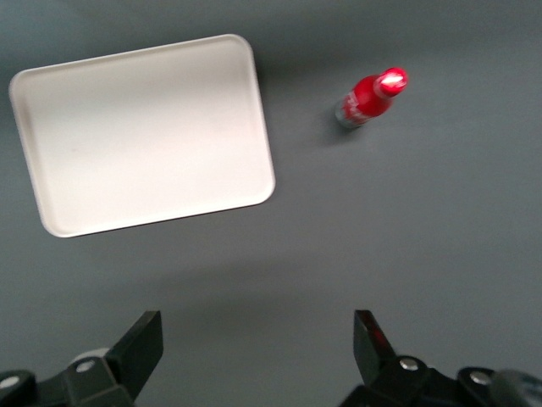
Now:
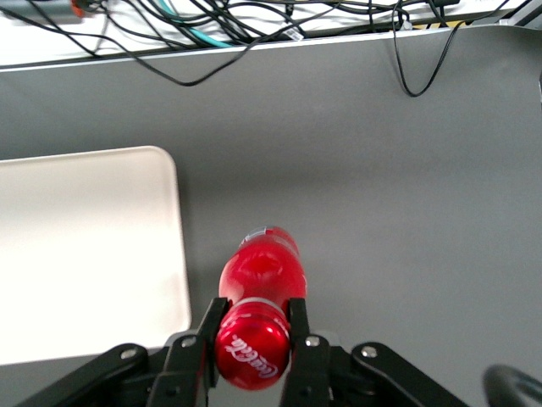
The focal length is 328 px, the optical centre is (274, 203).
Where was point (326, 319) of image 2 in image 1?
[386, 177]
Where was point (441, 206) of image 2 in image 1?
[482, 74]
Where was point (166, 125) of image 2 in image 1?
[239, 15]
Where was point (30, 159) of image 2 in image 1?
[123, 54]
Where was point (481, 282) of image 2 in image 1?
[516, 139]
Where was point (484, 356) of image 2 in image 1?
[518, 201]
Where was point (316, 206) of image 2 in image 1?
hidden
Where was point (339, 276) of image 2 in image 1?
[396, 140]
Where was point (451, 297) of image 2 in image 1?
[491, 153]
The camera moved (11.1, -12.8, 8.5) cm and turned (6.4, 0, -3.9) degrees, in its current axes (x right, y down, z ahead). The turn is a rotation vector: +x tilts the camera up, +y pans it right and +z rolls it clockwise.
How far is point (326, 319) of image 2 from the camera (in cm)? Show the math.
Match in image 1: (386, 177)
Lens distortion: small
Without the rotation = (386, 177) rotated by (-6.4, 0, 3.9) degrees = (386, 221)
Parallax in y = 221 - 319 = -98 px
Pixels from centre = 221 - 203 = 18 px
Depth = (focal length * move down - pixels from centre * move ahead) / parallax = (328 * (-12.8) - 18 * 8.5) / (-98) = (-4198.4 - 153) / (-98) = -4351.4 / (-98) = 44.4 cm
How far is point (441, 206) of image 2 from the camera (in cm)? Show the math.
Match in image 1: (482, 74)
Lens distortion: small
Without the rotation = (482, 74) rotated by (-6.4, 0, 3.9) degrees = (482, 128)
Parallax in y = 128 - 206 = -78 px
Pixels from centre = 128 - 203 = -75 px
Depth = (focal length * move down - pixels from centre * move ahead) / parallax = (328 * (-12.8) - (-75) * 8.5) / (-78) = (-4198.4 - (-637.5)) / (-78) = -3560.9 / (-78) = 45.7 cm
